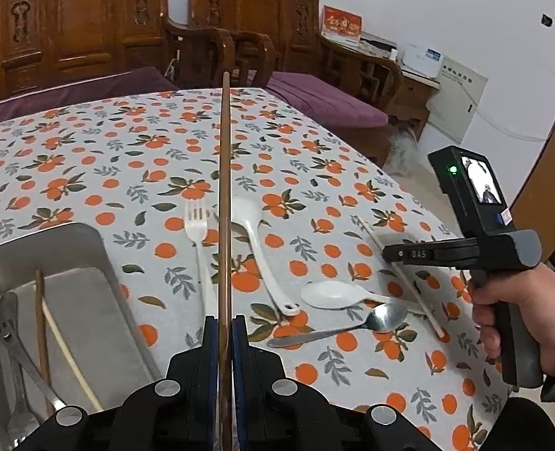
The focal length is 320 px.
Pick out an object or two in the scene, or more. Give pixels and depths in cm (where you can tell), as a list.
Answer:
- small white spoon (334,294): 30.9 cm
- pale chopstick (427,308): 32.5 cm
- dark brown chopstick (224,205)
- white fork (197,238): 31.8 cm
- metal spoon (375,319): 29.7 cm
- metal fork (11,350): 16.7 cm

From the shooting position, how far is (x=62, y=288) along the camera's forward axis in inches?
9.03

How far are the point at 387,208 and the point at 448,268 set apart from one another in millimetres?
129

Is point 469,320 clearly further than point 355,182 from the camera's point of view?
No

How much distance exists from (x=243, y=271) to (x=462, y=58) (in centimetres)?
182.0

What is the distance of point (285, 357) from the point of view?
24.5cm

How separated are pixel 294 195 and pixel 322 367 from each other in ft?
0.78

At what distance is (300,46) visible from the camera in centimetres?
145.9

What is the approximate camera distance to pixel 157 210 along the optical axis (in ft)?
1.10

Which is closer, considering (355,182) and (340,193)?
(340,193)

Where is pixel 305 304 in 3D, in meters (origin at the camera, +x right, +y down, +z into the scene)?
(0.027, 0.073, 0.292)

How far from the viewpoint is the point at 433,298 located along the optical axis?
1.119ft

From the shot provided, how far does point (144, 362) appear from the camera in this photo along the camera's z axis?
207 millimetres

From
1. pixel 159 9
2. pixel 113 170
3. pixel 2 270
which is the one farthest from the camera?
pixel 159 9

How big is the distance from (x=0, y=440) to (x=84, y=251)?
177 mm

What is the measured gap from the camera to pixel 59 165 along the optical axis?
0.36 meters

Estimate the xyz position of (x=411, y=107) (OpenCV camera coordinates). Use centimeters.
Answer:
(75.1, -64.3, 155.5)

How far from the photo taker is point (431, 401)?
238 millimetres
